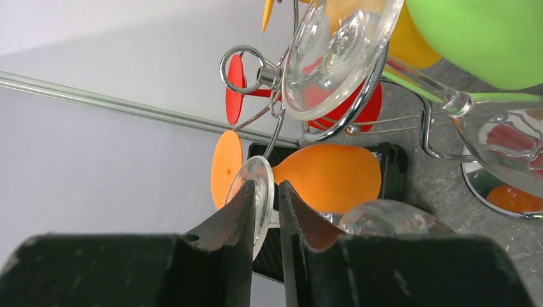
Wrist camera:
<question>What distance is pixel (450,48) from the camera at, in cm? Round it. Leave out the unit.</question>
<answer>19</answer>
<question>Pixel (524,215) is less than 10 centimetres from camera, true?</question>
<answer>no</answer>
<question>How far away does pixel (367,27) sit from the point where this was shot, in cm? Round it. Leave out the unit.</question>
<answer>10</answer>
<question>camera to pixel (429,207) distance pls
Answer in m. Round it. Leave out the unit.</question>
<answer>0.43</answer>
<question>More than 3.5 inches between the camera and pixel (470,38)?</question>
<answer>yes</answer>
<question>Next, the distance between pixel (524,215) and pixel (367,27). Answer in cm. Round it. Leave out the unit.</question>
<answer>34</answer>
